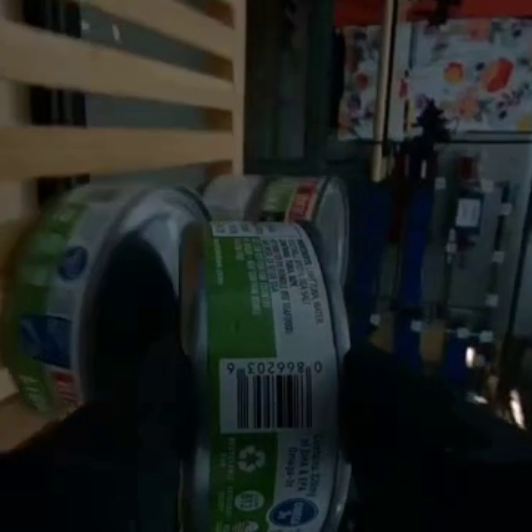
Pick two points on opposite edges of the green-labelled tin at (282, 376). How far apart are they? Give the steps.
Actual size ≈ 2.6 cm
Opposite edges: (199, 377), (339, 376)
Size in pixels = √((339 - 199)² + (377 - 376)²) = 140 px
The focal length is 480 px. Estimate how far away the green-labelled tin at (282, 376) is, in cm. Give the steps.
Distance from the camera = focal length × actual size / size in pixels = 480 × 2.6 / 140 = 8.9 cm
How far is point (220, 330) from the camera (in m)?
0.090
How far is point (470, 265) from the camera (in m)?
3.964
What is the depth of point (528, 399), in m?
4.118
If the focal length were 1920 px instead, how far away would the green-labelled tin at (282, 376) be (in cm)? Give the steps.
Distance from the camera = focal length × actual size / size in pixels = 1920 × 2.6 / 140 = 35.7 cm
